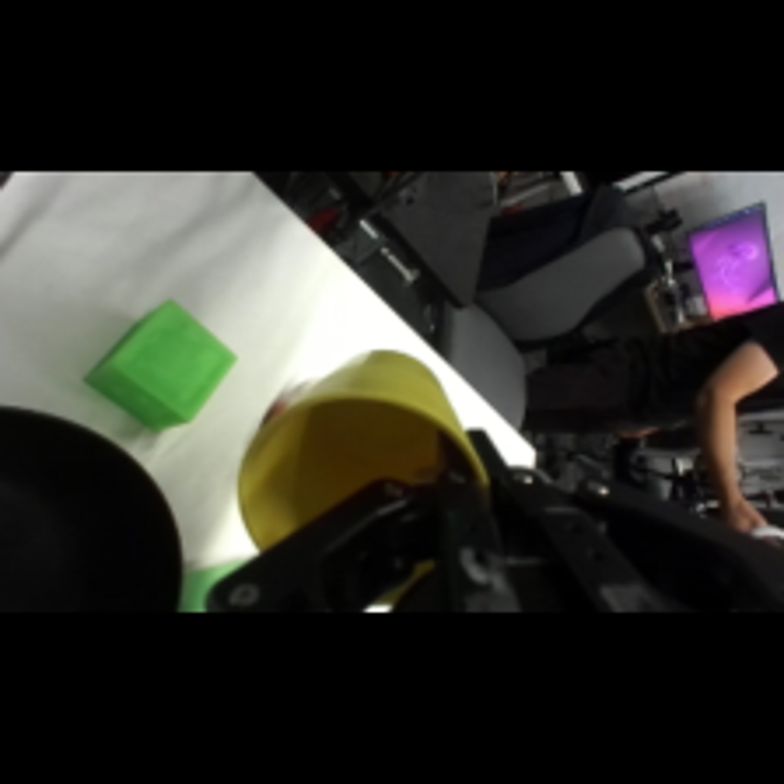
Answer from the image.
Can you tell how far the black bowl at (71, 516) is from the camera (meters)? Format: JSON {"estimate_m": 0.236}
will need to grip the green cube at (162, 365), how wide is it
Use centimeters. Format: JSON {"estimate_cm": 7.4}
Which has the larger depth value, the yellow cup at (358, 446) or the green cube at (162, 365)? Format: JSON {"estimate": "green cube"}
